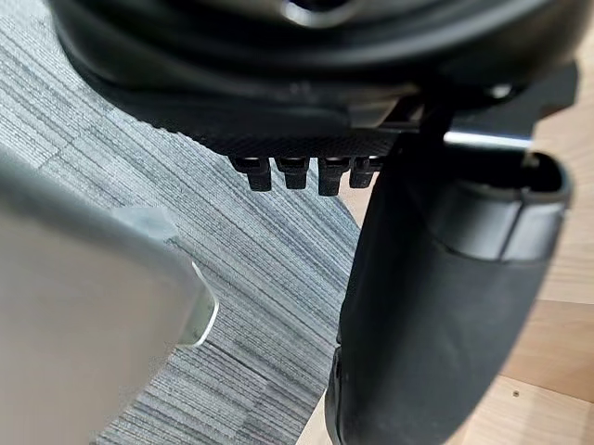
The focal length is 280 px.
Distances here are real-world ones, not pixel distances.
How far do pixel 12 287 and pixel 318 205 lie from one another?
20.70 inches

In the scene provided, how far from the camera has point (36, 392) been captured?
0.080m

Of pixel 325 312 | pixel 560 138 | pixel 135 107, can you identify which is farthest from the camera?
pixel 325 312

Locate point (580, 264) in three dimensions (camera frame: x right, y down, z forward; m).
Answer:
(0.309, 0.033, 0.312)

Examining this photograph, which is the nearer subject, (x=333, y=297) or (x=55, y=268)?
(x=55, y=268)

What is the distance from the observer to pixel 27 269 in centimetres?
6.7

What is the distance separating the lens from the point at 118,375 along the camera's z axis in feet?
0.350

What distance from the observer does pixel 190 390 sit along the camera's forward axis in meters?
0.441

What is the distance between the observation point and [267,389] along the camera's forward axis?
0.502 metres

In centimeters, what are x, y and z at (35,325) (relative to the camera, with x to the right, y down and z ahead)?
(-7.4, 2.4, 7.3)

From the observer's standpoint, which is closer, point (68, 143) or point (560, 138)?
point (560, 138)

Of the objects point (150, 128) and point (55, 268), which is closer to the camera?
point (55, 268)

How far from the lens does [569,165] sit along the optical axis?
26.3 cm

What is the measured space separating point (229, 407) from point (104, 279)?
0.479 m

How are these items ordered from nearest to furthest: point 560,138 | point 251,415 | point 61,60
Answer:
point 560,138 → point 61,60 → point 251,415

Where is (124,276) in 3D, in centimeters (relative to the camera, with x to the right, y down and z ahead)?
(-6.1, 1.3, 9.2)

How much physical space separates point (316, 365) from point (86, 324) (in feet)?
1.734

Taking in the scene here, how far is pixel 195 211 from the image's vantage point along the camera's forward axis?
1.511 ft

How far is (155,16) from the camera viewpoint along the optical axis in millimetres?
40

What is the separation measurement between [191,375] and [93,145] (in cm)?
37.6

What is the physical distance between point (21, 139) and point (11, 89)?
0.069 meters

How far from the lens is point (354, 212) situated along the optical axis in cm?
54.2

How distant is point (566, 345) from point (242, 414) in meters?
0.527
